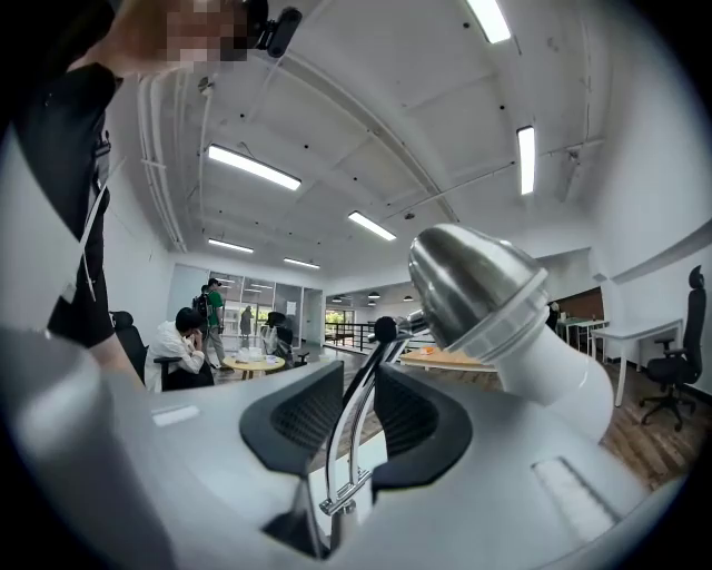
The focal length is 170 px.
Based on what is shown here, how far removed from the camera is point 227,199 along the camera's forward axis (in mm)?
3098

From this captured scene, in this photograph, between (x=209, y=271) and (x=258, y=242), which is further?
(x=258, y=242)

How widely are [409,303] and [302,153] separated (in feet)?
15.505

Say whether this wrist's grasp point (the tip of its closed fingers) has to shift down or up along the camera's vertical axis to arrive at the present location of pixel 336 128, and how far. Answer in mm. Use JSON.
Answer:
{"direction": "up", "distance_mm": 2133}

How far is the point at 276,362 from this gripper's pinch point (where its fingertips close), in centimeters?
170.2

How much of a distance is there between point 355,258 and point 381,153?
12.161 feet

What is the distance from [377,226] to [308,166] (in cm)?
163.5

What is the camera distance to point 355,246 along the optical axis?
18.739ft

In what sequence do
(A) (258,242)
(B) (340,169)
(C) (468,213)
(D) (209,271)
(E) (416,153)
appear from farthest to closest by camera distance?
(A) (258,242), (D) (209,271), (C) (468,213), (B) (340,169), (E) (416,153)

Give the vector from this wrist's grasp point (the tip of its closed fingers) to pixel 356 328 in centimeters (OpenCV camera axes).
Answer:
(-10.4, 156.1, 523.7)

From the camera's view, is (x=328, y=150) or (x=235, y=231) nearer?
(x=328, y=150)

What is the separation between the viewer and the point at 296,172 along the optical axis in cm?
260.3

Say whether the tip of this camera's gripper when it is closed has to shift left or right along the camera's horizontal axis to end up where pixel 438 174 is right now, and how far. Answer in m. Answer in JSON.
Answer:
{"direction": "right", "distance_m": 1.332}

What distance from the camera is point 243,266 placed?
4.738m

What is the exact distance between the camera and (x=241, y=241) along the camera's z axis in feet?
16.197

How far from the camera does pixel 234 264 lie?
4.569 m

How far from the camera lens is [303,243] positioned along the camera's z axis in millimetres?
5573

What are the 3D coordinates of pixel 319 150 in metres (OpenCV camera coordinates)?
(-0.629, -2.024, 2.198)

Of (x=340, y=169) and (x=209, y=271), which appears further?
(x=209, y=271)

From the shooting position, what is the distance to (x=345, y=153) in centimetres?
224.6

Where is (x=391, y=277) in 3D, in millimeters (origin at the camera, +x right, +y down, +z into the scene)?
(889, -60, 4713)

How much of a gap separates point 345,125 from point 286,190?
1904 millimetres

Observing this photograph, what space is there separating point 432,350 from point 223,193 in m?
4.928

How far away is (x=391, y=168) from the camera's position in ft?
8.311

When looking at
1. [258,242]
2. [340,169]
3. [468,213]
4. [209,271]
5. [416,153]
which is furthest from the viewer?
[258,242]

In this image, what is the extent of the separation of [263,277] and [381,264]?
153.71 inches

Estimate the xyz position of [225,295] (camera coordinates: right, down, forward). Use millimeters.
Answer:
(-4136, 484, 4299)
